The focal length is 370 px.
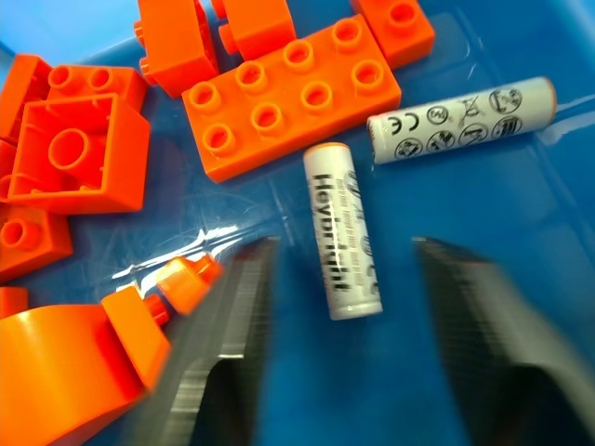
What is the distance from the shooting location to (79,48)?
0.146 metres

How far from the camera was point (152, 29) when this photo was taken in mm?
124

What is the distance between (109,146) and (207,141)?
2.9 centimetres

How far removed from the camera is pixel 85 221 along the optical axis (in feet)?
0.421

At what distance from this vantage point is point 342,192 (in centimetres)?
10.5

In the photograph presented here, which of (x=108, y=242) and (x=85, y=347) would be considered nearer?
(x=85, y=347)

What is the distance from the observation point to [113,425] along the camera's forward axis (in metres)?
0.105

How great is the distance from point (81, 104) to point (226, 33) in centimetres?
5.3

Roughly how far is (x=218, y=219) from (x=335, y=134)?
0.048 meters

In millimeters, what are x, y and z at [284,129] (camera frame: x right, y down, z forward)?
(-3, -29, 115)

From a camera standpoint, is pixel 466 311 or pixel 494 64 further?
pixel 494 64

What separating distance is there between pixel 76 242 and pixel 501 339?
129mm

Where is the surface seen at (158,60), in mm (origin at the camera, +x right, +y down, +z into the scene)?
(-45, -54, 121)

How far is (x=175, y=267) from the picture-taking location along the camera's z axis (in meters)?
0.108

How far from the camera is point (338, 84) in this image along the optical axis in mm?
115

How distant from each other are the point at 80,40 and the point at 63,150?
0.204ft

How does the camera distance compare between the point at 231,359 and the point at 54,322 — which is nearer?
the point at 231,359

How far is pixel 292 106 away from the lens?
0.116 metres

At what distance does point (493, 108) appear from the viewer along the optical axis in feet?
0.337

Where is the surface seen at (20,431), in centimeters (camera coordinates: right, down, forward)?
(-5.9, 4.5, 7.8)

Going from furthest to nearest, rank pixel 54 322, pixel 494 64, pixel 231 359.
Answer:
pixel 494 64 → pixel 54 322 → pixel 231 359

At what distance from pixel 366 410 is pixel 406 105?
9.3cm

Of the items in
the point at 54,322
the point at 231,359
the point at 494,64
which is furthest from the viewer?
the point at 494,64
